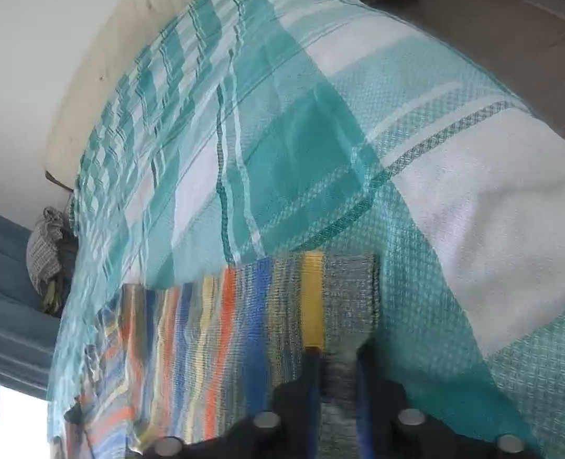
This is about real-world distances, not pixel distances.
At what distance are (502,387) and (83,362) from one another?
0.679 meters

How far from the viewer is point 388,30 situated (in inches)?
6.70

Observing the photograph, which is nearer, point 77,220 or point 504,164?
point 504,164

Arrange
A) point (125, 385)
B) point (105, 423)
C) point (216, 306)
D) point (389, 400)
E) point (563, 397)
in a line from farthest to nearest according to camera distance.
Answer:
point (105, 423), point (125, 385), point (216, 306), point (389, 400), point (563, 397)

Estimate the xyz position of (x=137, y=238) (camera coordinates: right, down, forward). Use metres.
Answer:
(-0.183, 0.006, 0.378)

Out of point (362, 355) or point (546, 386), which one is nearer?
point (546, 386)

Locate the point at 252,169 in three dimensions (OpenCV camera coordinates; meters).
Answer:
(-0.018, -0.036, 0.190)

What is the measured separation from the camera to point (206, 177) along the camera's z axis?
248 mm

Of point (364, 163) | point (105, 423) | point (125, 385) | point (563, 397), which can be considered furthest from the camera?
point (105, 423)

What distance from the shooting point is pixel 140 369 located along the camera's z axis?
0.232 metres

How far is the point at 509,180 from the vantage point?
0.258 ft

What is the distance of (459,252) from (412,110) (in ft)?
0.210

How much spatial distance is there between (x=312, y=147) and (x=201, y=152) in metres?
0.161

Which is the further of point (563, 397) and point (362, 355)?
point (362, 355)

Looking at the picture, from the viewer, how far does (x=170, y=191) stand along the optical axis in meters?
0.319

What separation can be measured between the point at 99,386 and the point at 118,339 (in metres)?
0.134

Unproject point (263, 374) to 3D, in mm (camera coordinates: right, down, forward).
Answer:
(-9, 57, 120)

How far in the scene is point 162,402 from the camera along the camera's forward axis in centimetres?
18.3

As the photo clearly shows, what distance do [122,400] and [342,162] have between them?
30.4 centimetres

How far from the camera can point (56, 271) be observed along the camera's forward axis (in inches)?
79.64

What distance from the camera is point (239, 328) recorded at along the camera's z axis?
0.458 ft

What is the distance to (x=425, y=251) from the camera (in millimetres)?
90

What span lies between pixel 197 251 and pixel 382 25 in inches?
7.71
